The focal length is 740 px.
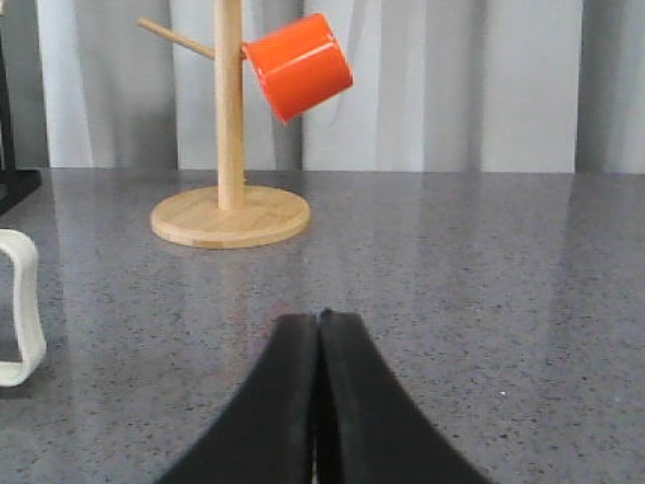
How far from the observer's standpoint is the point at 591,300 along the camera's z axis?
47.5cm

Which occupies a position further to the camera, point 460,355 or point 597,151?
point 597,151

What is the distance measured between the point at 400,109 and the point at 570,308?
324mm

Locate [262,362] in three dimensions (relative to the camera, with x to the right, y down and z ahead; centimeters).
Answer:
(-0.8, 1.5, 9.7)

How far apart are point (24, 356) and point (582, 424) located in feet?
0.873

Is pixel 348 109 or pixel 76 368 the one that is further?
pixel 348 109

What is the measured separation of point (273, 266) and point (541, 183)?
316mm

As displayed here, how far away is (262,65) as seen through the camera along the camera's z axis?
0.548 m

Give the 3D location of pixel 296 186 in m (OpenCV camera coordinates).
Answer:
(-0.025, -0.053, 0.700)

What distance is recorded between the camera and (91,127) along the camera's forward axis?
749 millimetres

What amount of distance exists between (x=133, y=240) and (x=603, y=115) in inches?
18.70

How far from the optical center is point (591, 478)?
1.040 feet

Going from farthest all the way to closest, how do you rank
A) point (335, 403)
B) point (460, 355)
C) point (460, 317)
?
1. point (460, 317)
2. point (460, 355)
3. point (335, 403)

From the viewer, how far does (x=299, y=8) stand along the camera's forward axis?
726mm

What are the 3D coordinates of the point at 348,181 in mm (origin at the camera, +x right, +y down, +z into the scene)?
(26, -58, 717)

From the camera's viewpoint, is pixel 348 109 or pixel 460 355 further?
pixel 348 109

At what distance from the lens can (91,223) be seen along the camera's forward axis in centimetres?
60.4

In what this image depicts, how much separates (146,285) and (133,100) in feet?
1.074

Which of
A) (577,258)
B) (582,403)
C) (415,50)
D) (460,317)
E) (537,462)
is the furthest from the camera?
(415,50)

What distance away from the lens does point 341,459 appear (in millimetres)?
80

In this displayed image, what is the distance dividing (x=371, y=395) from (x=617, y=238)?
1.768ft

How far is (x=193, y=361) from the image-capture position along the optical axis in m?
0.406

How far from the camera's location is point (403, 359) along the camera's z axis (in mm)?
406
